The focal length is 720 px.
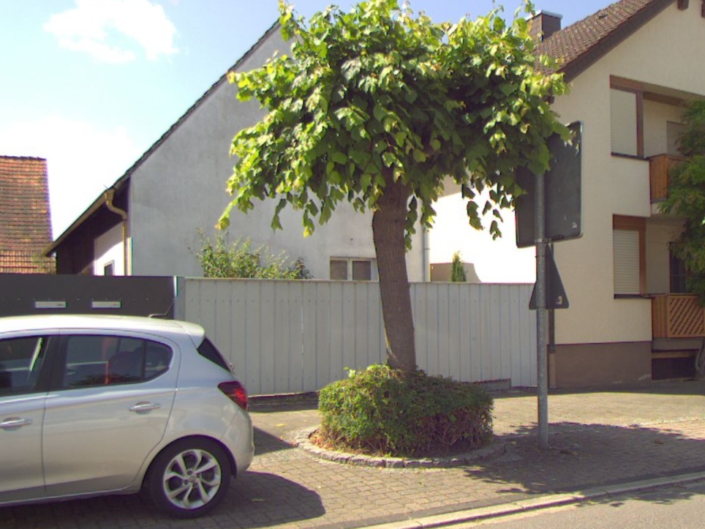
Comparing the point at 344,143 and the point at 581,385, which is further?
the point at 581,385

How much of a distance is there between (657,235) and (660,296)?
2.74 m

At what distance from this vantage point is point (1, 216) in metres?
29.0

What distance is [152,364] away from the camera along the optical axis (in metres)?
5.74

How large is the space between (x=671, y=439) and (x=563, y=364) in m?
5.45

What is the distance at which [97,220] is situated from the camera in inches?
621

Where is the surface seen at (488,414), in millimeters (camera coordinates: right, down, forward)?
(1875, 1971, 9692)

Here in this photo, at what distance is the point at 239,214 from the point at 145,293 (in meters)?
3.78

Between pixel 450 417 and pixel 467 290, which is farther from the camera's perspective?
pixel 467 290

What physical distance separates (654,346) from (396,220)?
9.27m

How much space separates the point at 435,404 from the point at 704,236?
9225mm

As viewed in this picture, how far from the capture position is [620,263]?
579 inches

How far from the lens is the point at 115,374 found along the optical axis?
18.8 ft

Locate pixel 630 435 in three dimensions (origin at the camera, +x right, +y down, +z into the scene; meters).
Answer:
(3.34, 1.97, 8.41)

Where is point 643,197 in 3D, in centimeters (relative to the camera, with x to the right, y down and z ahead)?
(617, -136, 1503)

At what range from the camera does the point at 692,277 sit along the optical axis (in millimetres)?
14757

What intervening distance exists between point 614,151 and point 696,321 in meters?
3.98

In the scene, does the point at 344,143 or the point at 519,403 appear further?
the point at 519,403

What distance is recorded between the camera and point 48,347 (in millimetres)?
5315

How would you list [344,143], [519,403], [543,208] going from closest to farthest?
[344,143]
[543,208]
[519,403]

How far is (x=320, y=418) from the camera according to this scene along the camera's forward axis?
26.6ft

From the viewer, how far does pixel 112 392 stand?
17.4ft

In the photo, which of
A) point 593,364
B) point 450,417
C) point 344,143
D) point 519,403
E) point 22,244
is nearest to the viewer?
point 344,143
